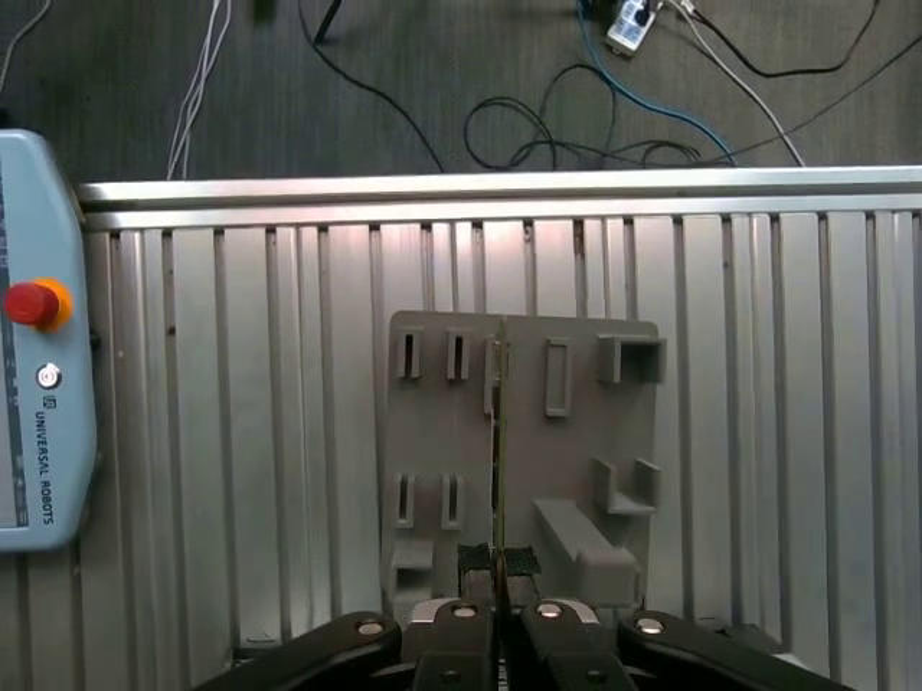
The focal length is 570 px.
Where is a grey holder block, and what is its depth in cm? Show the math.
Location: (628, 485)
Opposite edges: (594, 486), (659, 486)
Size in pixels = 659 − 594 = 65 px
Real size ≈ 4.6 cm
Depth = focal length × real size ÷ size in pixels = 570 × 4.6 ÷ 65 = 40.3 cm
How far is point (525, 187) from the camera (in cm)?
44.2
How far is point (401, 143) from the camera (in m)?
1.271
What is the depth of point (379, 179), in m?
0.439
